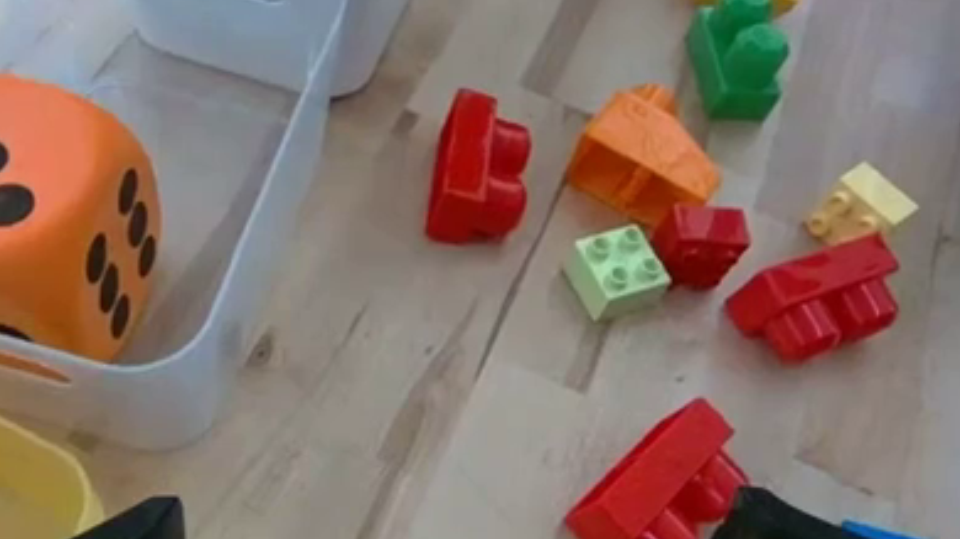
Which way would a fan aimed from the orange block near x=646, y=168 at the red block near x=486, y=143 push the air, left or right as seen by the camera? left
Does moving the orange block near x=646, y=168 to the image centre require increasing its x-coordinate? no
